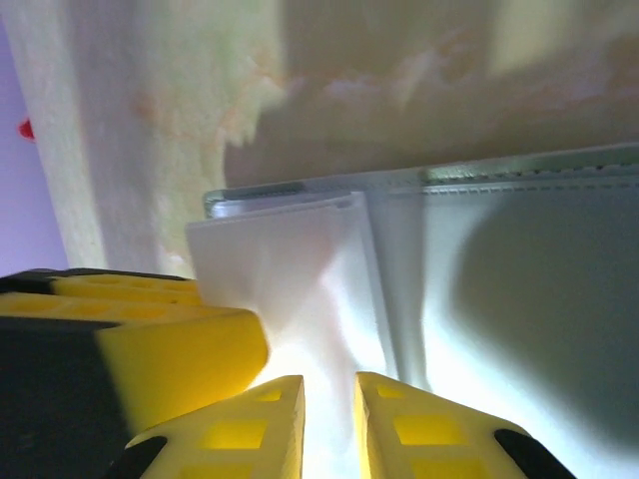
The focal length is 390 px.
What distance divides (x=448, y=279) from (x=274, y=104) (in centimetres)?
7.6

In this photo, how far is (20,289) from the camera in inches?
4.32

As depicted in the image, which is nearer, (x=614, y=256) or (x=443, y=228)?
(x=614, y=256)

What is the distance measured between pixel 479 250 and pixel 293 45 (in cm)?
7.7

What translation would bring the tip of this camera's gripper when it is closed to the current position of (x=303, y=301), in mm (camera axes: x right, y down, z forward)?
(-7, -20, 14)

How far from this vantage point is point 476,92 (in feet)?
0.249

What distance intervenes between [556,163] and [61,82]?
0.373 metres

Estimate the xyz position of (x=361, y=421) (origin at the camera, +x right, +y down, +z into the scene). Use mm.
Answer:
(8, 36, 77)

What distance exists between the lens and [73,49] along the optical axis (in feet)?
0.885

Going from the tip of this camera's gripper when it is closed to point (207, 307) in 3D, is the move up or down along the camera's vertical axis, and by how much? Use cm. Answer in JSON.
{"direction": "up", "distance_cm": 1.9}

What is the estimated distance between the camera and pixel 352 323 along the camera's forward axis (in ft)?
0.347

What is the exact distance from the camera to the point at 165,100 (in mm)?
179

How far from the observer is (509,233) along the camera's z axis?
0.073 meters

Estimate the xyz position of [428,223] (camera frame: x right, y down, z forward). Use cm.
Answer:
(2.4, -0.4, 8.7)

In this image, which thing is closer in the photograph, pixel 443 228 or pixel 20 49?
pixel 443 228

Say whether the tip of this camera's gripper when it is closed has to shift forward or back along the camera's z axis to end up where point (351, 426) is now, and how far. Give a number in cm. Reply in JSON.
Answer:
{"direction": "forward", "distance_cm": 3.0}

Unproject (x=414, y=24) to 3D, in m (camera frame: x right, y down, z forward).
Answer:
(0.020, -0.046, 0.082)

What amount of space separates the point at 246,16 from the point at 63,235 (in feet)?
1.577

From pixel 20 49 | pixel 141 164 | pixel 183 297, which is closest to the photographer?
pixel 183 297

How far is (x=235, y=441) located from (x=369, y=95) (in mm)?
81

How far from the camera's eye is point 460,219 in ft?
0.263

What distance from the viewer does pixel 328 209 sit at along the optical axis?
0.314ft

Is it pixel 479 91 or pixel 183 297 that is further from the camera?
pixel 183 297

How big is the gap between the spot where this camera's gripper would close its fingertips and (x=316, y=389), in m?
0.030

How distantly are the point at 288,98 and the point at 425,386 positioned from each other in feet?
0.296

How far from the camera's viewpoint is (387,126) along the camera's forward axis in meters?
0.093

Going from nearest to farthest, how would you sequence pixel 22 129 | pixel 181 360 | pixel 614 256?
pixel 614 256, pixel 181 360, pixel 22 129
